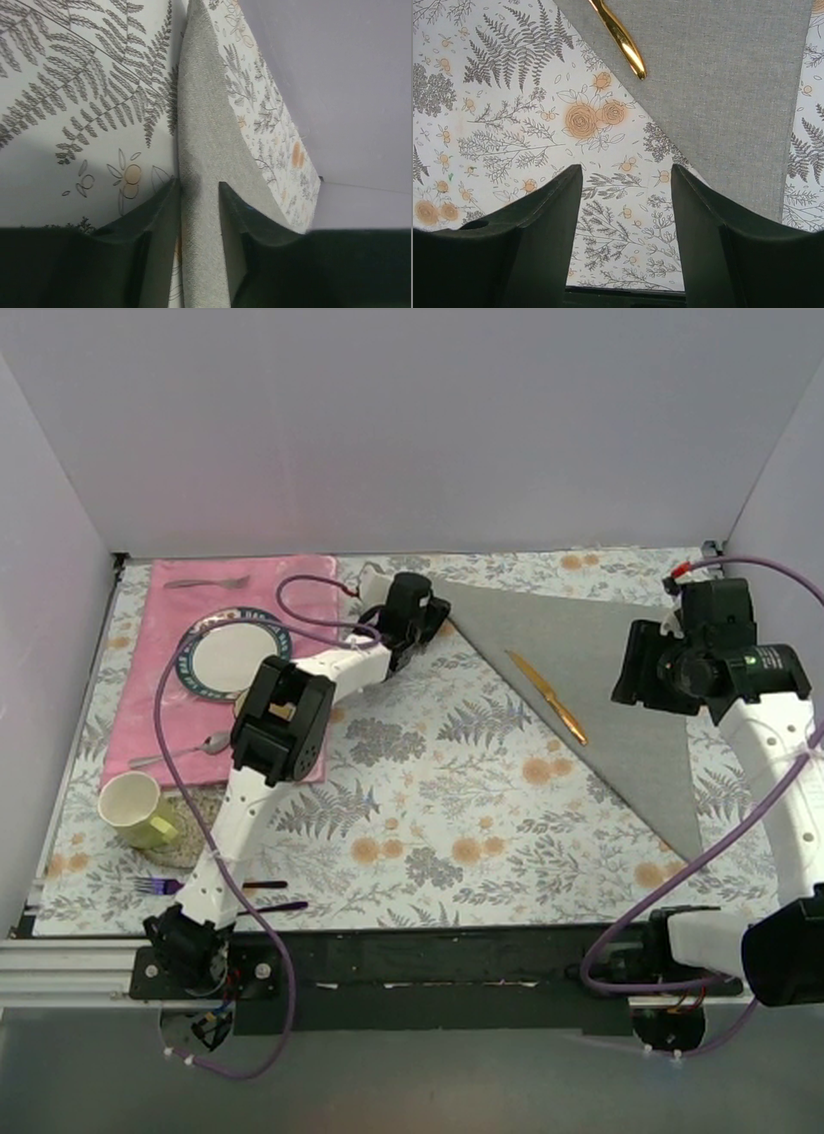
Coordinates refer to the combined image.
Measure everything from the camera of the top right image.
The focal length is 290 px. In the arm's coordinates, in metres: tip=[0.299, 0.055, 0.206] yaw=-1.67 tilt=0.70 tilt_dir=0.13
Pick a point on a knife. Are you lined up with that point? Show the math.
Knife: pixel (610, 23)
Going straight down, the gripper lands at: (661, 118)
Offset right in the picture ≈ -0.057 m
Offset up in the picture ≈ 0.106 m
Picture right, in the arm's axes = (cos(yaw), sin(yaw)) = (cos(-1.67), sin(-1.67)) = (-0.099, -0.995)
Picture up, in the arm's axes = (-sin(yaw), cos(yaw)) = (0.995, -0.099)
Move = offset right * picture right + offset up * picture up = -0.057 * (-0.099, -0.995) + 0.106 * (0.995, -0.099) = (0.111, 0.046) m
New position = tip + move = (0.299, 0.055) + (0.111, 0.046) = (0.410, 0.101) m
Distance to move = sqrt(0.111^2 + 0.046^2) = 0.120 m
Lined up (within 0.02 m)? 0.120 >= 0.02, so no
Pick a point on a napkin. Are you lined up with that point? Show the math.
Napkin: pixel (725, 42)
Going straight down, the gripper lands at: (661, 118)
Offset right in the picture ≈ 0.065 m
Offset up in the picture ≈ 0.084 m
Picture right, in the arm's axes = (cos(yaw), sin(yaw)) = (cos(-1.67), sin(-1.67)) = (-0.099, -0.995)
Picture up, in the arm's axes = (-sin(yaw), cos(yaw)) = (0.995, -0.099)
Move = offset right * picture right + offset up * picture up = 0.065 * (-0.099, -0.995) + 0.084 * (0.995, -0.099) = (0.077, -0.073) m
New position = tip + move = (0.299, 0.055) + (0.077, -0.073) = (0.376, -0.018) m
Distance to move = sqrt(0.077^2 + (-0.073)^2) = 0.106 m
Lined up (within 0.02 m)? 0.106 >= 0.02, so no
